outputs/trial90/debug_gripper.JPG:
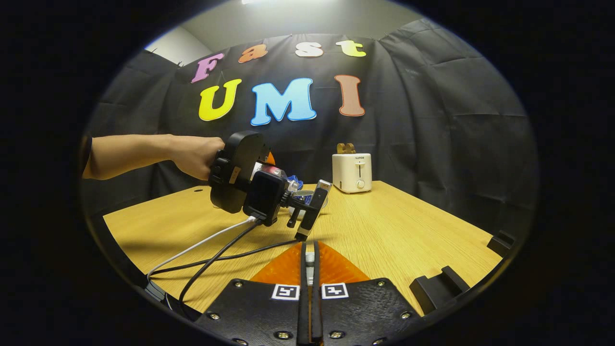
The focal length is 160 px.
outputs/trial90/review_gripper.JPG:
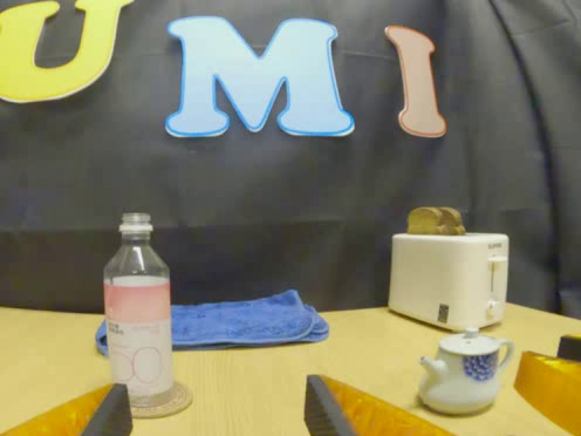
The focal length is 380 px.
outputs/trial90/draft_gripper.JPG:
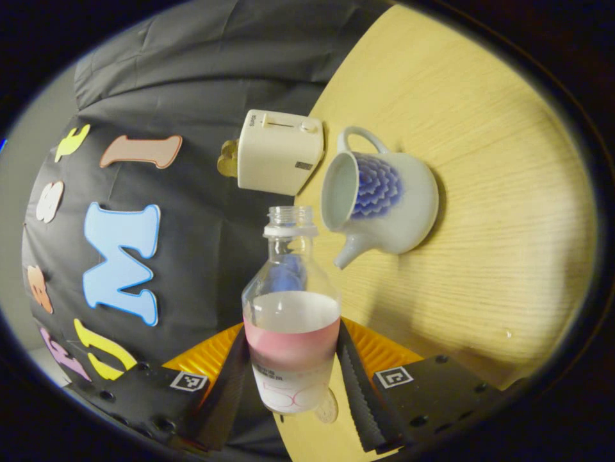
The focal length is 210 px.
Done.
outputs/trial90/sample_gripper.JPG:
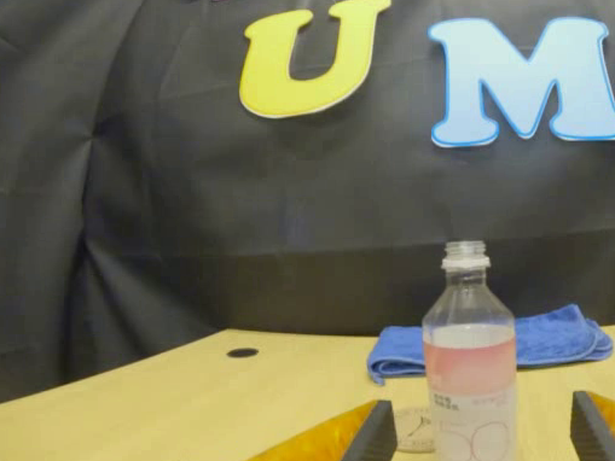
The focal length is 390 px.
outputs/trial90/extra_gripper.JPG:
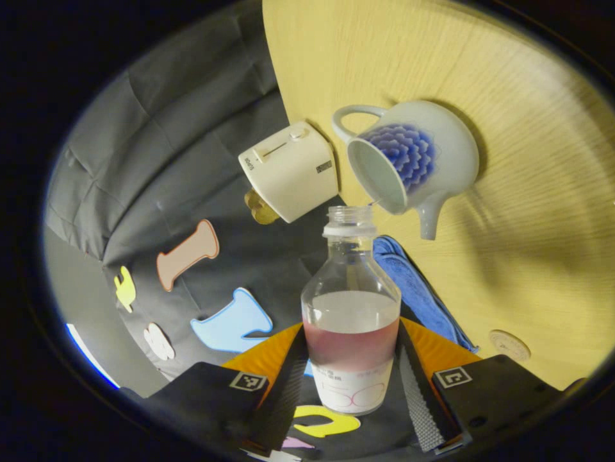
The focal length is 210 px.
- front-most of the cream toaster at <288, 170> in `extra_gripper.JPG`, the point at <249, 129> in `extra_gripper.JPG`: The cream toaster at <288, 170> in `extra_gripper.JPG`
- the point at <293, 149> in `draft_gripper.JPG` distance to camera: 0.337 m
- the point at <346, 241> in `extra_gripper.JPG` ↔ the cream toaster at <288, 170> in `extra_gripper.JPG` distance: 0.260 m
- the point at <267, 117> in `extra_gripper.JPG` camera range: 0.552 m
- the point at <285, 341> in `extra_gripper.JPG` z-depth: 0.112 m
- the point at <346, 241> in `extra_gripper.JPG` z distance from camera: 0.112 m
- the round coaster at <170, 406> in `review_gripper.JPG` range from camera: 0.320 m
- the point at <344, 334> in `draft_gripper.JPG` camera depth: 0.115 m
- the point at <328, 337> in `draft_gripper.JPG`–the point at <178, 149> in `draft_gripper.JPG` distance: 0.695 m
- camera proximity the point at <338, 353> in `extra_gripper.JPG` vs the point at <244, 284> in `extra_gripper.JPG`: The point at <338, 353> in `extra_gripper.JPG`
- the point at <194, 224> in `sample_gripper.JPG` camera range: 0.897 m
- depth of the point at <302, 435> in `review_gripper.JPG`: 0.285 m
